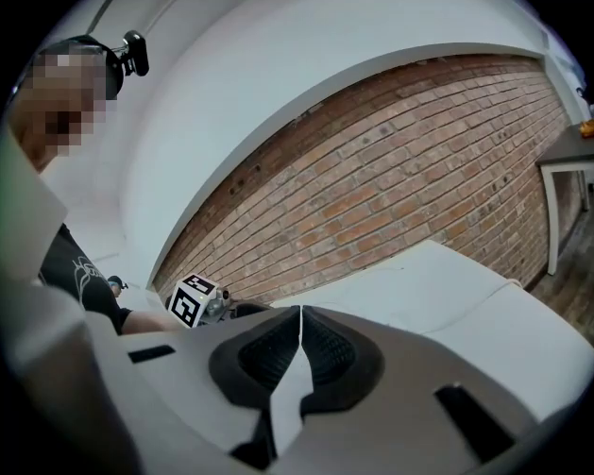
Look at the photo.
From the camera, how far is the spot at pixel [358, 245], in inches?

21.4

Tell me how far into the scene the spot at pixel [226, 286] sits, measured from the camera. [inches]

34.7

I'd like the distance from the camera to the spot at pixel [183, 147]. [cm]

60.3

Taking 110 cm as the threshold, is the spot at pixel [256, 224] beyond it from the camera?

nope

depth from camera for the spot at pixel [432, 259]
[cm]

33.5

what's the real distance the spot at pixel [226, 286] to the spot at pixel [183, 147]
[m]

0.897

